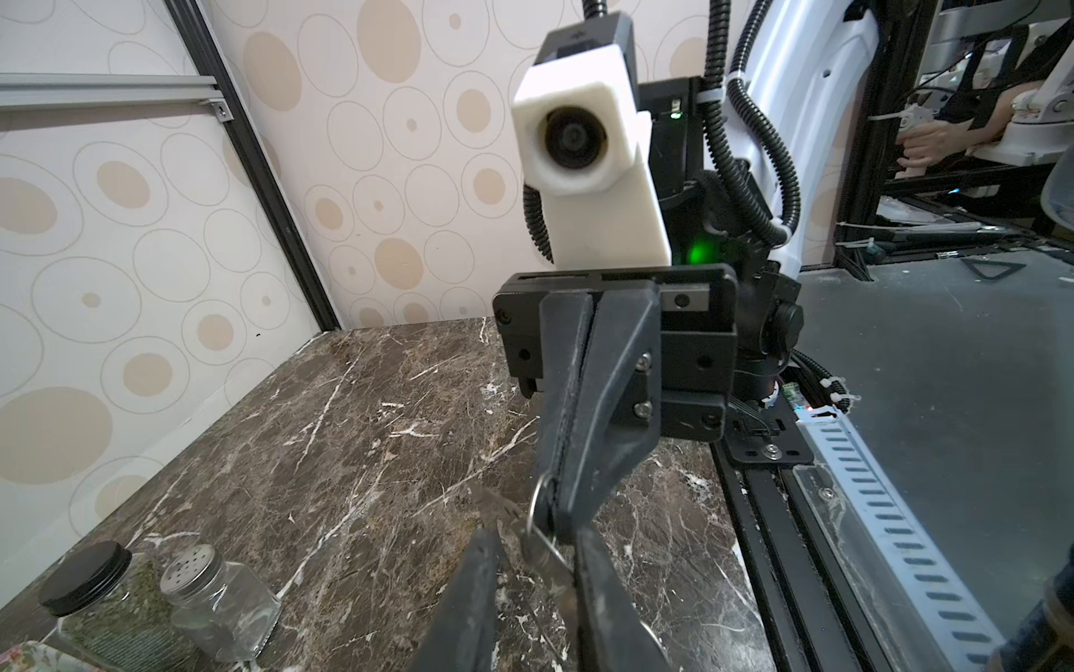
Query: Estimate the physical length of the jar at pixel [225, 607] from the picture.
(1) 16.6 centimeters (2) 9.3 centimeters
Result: (2) 9.3 centimeters
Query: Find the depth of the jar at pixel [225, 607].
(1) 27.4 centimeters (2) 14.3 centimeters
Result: (1) 27.4 centimeters
